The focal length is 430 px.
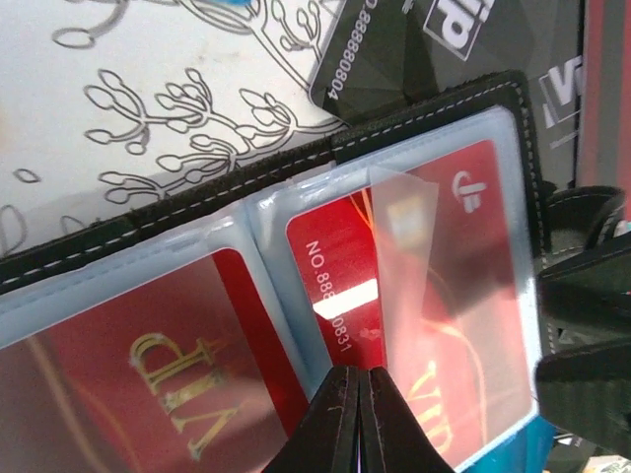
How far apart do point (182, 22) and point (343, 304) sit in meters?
0.062

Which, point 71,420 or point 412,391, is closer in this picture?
point 71,420

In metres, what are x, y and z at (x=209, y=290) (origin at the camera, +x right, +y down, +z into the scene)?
(-0.019, 0.010, 0.078)

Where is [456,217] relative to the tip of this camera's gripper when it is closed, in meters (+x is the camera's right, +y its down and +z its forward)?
(0.023, -0.039, 0.003)

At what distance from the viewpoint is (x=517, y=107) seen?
0.106 meters

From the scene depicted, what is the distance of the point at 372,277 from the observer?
0.091m

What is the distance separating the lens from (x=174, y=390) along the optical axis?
80mm

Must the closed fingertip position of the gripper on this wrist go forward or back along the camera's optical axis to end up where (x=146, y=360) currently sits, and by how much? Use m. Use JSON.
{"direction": "back", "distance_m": 0.018}

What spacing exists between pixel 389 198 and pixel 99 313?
0.189ft

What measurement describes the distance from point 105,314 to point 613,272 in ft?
0.341

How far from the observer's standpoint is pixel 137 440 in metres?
0.079

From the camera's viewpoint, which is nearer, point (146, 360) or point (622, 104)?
point (146, 360)

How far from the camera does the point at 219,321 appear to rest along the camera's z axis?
8.0cm

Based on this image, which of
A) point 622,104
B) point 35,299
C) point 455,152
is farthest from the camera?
point 622,104

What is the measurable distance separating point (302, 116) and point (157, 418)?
2.55 inches

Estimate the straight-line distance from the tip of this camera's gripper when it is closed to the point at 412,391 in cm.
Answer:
1.6

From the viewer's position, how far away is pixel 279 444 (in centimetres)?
9.1

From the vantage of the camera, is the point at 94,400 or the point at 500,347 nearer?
the point at 94,400

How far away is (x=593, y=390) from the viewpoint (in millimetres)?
73

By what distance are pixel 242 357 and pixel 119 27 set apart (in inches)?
2.46

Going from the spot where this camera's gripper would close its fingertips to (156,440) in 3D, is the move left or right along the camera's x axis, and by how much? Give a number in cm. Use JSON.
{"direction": "left", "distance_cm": 3.9}

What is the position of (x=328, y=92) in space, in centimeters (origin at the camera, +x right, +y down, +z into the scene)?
(0.3, -3.1, 9.2)

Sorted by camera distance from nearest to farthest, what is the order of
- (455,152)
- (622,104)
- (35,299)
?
(35,299) < (455,152) < (622,104)

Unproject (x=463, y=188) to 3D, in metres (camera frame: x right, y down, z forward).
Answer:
(0.035, -0.011, 0.097)

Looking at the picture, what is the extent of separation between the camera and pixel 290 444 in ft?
0.202

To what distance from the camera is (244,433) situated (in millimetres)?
87
